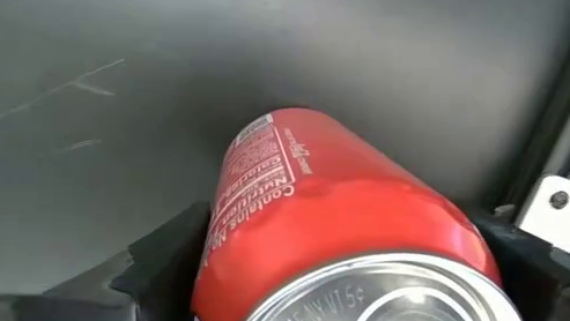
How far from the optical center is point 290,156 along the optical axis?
0.084 m

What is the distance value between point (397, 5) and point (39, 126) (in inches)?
6.35

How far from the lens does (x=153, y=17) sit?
0.498 ft

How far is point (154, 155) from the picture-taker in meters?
0.168

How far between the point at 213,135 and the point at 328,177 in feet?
0.353

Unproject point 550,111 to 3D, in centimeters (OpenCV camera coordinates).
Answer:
(12.2, -2.2, 16.9)

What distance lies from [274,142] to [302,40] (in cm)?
7.4

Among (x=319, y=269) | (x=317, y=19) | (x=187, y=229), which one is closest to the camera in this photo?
(x=319, y=269)

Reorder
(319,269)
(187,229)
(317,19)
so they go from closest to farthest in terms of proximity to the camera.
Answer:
1. (319,269)
2. (187,229)
3. (317,19)

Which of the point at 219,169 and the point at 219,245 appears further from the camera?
the point at 219,169

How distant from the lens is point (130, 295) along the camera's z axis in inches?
2.38

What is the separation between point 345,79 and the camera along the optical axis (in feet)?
0.532

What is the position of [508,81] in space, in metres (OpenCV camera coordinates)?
(0.100, -0.035, 0.165)

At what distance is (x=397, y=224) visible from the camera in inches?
2.23

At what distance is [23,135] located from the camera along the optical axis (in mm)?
163

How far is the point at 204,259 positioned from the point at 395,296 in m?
0.039

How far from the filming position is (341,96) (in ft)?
0.538

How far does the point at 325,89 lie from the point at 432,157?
6.0cm

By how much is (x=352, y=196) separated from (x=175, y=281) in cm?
4.1

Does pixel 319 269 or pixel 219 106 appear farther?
pixel 219 106

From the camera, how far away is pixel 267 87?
16.2cm

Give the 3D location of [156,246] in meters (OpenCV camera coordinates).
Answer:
(-0.026, 0.018, 0.076)
